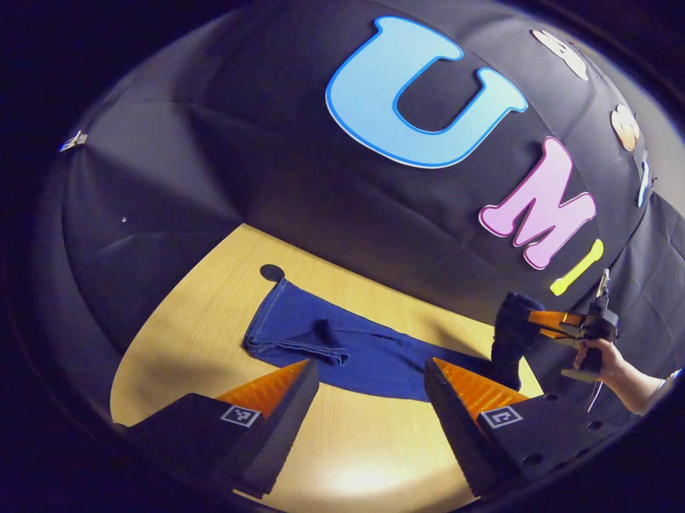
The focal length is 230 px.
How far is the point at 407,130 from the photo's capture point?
311 millimetres

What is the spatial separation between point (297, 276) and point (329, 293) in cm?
8.4

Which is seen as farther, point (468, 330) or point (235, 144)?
point (468, 330)

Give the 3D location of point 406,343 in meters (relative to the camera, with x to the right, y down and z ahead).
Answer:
(0.142, 0.228, 0.476)

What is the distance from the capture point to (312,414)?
261 mm

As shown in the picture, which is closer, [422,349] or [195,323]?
[195,323]

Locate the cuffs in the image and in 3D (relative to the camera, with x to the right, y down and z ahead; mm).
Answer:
(265, 310), at (-141, 108, 386)

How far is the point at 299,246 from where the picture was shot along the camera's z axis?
22.07 inches

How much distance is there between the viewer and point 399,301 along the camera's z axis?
0.615 m

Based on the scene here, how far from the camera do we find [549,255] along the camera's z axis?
45.2 cm

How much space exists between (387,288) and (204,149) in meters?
0.611

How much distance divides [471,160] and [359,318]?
0.432 meters

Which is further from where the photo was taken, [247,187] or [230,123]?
[247,187]

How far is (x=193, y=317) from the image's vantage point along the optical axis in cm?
30.4

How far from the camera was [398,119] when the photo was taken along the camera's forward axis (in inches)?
11.80

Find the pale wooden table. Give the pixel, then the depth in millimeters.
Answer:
(219, 299), 360 millimeters

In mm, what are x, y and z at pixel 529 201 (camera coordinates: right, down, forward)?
(406, -146, 365)

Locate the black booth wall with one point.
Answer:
(239, 178)

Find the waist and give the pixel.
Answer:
(514, 325)

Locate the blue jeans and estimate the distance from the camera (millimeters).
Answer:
(360, 352), 405 millimeters

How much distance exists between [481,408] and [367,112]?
414 mm

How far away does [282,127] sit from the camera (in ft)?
1.079
